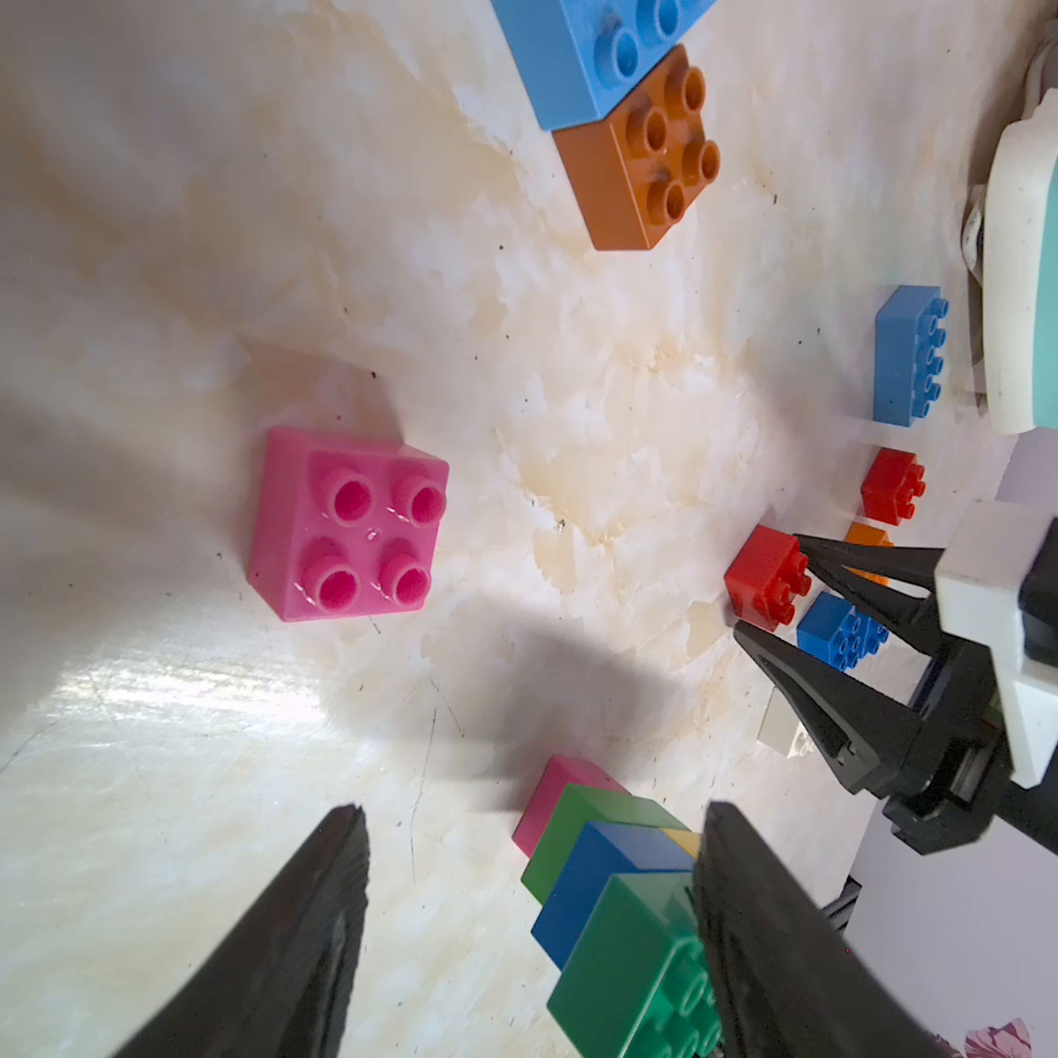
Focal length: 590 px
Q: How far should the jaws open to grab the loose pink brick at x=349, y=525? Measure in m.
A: Around 0.036 metres
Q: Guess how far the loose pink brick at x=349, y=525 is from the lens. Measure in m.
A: Around 0.107 metres
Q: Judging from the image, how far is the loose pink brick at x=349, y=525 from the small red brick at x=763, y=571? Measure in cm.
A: Around 21.0 centimetres
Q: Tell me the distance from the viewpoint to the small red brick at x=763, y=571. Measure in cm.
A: Around 26.3 centimetres
